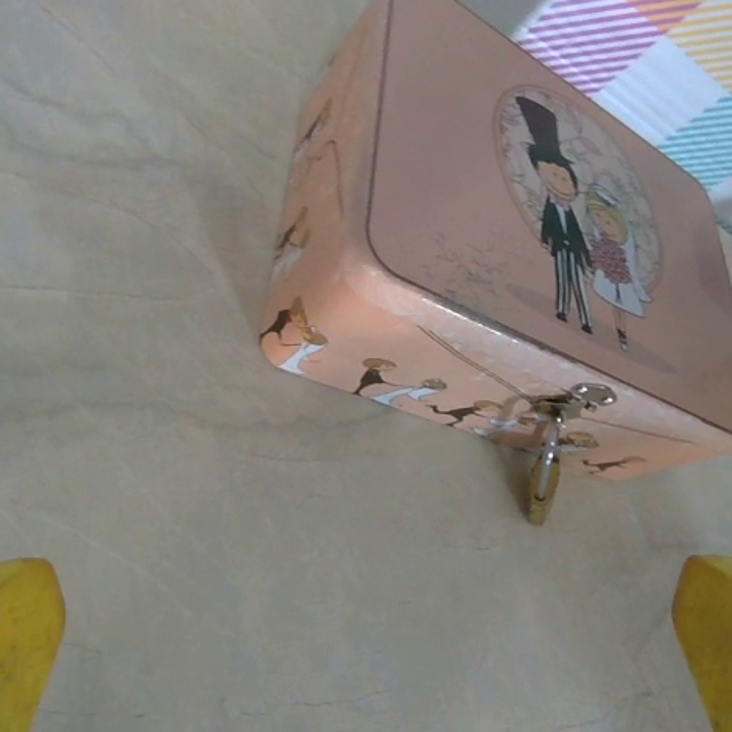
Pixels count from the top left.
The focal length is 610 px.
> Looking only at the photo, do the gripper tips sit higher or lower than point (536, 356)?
Lower.
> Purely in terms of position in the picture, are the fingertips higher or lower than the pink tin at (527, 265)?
Lower.
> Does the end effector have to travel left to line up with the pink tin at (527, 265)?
no
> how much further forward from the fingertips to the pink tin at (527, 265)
16.6 cm forward.
